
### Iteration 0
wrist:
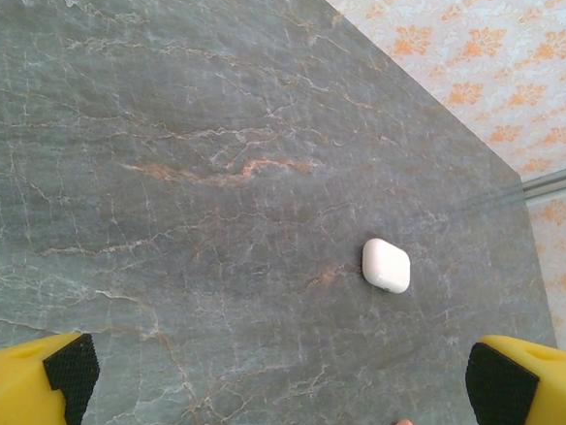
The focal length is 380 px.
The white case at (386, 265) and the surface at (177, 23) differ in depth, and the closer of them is the surface at (177, 23).
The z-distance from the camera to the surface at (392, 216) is 42.3cm.

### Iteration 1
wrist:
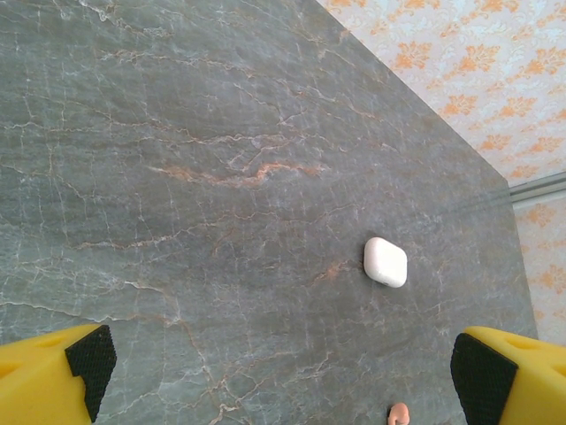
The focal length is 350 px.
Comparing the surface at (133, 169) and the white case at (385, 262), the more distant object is the white case at (385, 262).
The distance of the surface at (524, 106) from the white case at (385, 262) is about 43.8cm.
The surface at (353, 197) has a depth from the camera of 37.8cm.
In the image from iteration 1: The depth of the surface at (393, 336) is 36.1cm.
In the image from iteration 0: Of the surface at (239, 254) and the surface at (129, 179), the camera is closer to the surface at (129, 179).
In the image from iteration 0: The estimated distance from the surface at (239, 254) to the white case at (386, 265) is 15.0cm.
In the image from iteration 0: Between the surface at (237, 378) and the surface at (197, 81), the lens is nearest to the surface at (237, 378).
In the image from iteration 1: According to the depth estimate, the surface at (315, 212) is 33.4cm from the camera.
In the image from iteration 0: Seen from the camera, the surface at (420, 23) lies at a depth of 48.8cm.
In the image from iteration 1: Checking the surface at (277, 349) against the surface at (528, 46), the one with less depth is the surface at (277, 349).
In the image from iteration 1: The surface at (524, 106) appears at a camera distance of 57.4cm.
